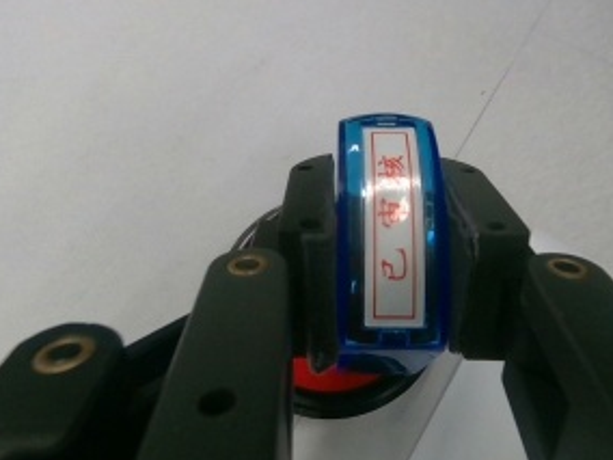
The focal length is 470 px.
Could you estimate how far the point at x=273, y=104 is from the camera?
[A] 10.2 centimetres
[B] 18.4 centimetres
[B] 18.4 centimetres
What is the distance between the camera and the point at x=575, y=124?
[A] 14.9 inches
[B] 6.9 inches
[B] 6.9 inches
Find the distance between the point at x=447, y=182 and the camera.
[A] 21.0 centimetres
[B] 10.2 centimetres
[B] 10.2 centimetres
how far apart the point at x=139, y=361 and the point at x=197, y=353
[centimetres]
1.7 centimetres
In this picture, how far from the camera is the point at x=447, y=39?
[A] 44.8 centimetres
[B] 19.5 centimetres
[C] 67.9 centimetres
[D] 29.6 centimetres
[B] 19.5 centimetres
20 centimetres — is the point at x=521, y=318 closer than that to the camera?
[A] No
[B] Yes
[B] Yes
